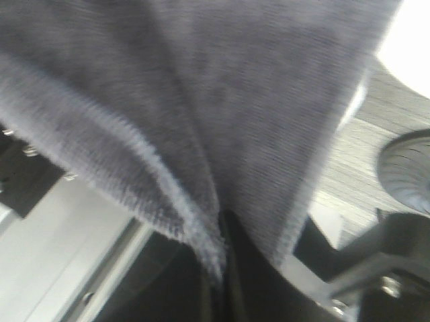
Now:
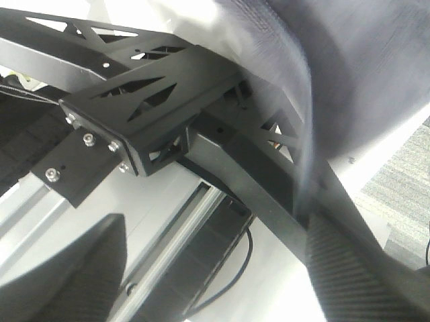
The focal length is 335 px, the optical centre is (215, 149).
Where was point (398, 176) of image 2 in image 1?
[345, 169]
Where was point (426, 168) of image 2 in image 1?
[368, 159]
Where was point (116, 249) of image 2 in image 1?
on the gripper
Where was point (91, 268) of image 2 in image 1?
on the gripper
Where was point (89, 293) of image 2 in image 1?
on the gripper
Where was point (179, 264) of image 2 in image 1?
[134, 269]
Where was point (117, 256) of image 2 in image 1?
on the gripper
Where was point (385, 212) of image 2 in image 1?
[336, 205]
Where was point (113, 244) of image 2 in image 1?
on the gripper
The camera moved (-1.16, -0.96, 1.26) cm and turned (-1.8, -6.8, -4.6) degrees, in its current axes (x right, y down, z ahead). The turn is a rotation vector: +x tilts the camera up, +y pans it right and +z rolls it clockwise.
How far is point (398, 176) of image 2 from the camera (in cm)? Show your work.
Match in image 1: (345, 169)
Lens distortion: small
Corrected for the turn = (345, 169) rotated by (1.8, 6.8, 4.6) degrees = (391, 172)
Disparity in x = 391 - 398 = -7 px, too small to triangulate
Estimated depth ≈ 92.3 cm
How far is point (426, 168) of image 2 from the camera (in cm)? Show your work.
Match in image 1: (368, 159)
Lens distortion: small
Corrected for the turn = (368, 159) rotated by (1.8, 6.8, 4.6) degrees = (418, 163)
Disparity in x = 418 - 426 = -8 px, too small to triangulate
Estimated depth ≈ 85.7 cm
